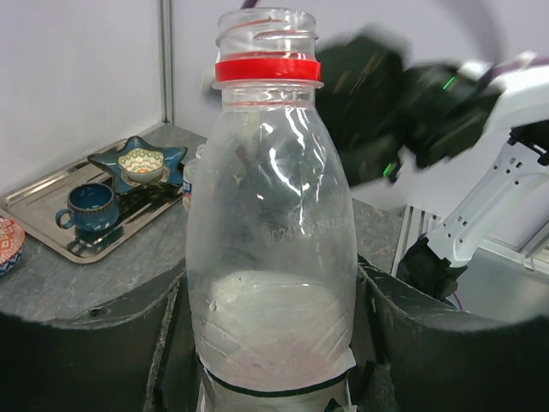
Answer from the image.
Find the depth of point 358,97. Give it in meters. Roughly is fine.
0.22 m from the camera.

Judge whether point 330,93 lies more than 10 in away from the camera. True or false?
False.

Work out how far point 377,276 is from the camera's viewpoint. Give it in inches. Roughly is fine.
I'd estimate 4 in.

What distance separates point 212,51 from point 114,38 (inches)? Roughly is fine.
approx 9 in

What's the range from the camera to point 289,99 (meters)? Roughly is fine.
About 0.09 m from the camera.

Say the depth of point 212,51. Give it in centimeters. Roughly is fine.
Approximately 84 cm.

